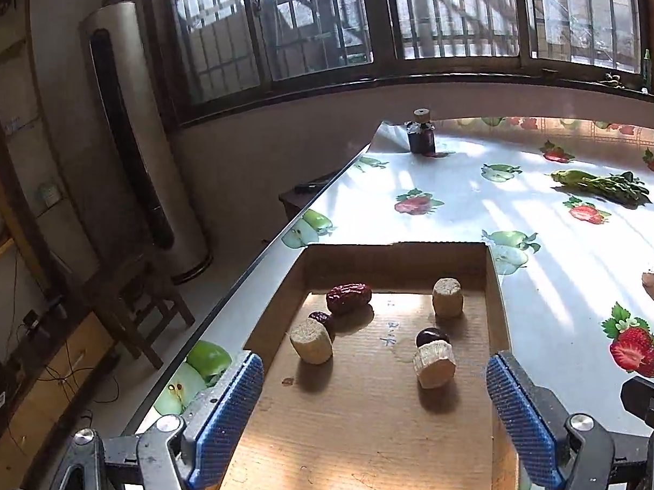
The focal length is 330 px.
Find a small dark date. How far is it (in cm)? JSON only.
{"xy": [345, 298], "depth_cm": 30.7}
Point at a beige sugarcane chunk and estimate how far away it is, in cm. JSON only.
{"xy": [435, 358], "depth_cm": 22.9}
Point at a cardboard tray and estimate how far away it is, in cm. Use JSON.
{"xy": [356, 470], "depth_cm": 19.3}
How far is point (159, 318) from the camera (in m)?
1.472
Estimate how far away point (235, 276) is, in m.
1.752
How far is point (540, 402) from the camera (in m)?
0.077
